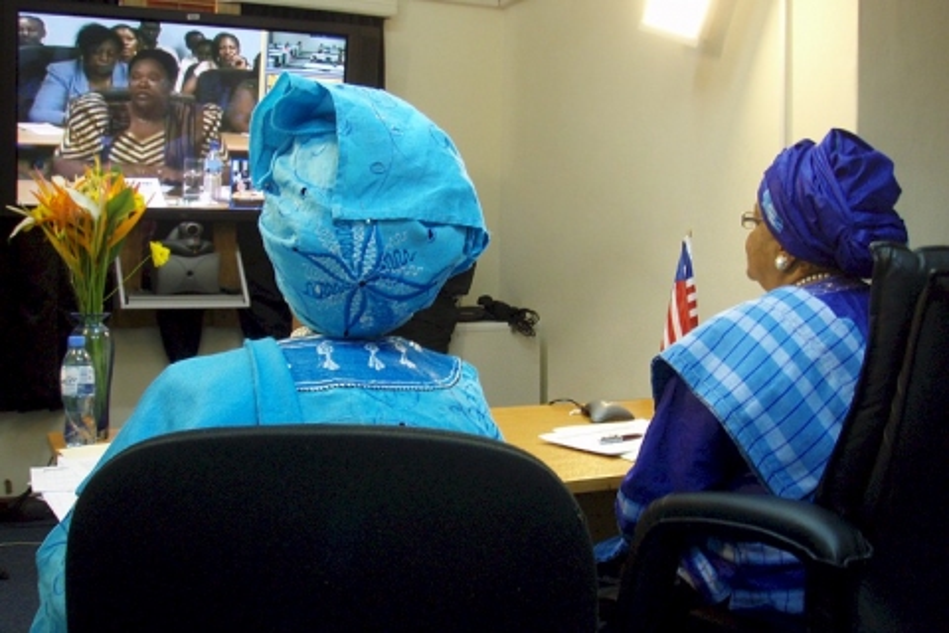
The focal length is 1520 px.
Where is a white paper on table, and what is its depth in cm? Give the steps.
Pixel: (598, 434)
Opposite edges: (540, 438), (645, 432)
Apparent span = √((645 - 540)² + (438 - 432)²) = 105 px
True span ≈ 21.5 cm
Depth = focal length · true span / apparent span = 1520 · 21.5 / 105 = 311.2 cm
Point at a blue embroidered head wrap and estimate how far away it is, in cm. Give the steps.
Pixel: (358, 204)
Opposite edges: (295, 76), (412, 313)
Apparent span = √((412 - 295)² + (313 - 76)²) = 264 px
True span ≈ 34.9 cm
Depth = focal length · true span / apparent span = 1520 · 34.9 / 264 = 200.9 cm
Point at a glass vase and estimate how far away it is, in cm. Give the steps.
Pixel: (99, 362)
Opposite edges: (93, 315), (105, 440)
Apparent span = √((105 - 93)² + (440 - 315)²) = 126 px
True span ≈ 27.4 cm
Depth = focal length · true span / apparent span = 1520 · 27.4 / 126 = 330.5 cm
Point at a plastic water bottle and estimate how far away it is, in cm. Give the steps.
Pixel: (78, 394)
Opposite edges: (76, 335), (80, 446)
Apparent span = √((80 - 76)² + (446 - 335)²) = 111 px
True span ≈ 23.9 cm
Depth = focal length · true span / apparent span = 1520 · 23.9 / 111 = 327.3 cm
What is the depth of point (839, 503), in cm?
224.2
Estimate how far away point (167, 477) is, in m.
1.672
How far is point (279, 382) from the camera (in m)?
1.934
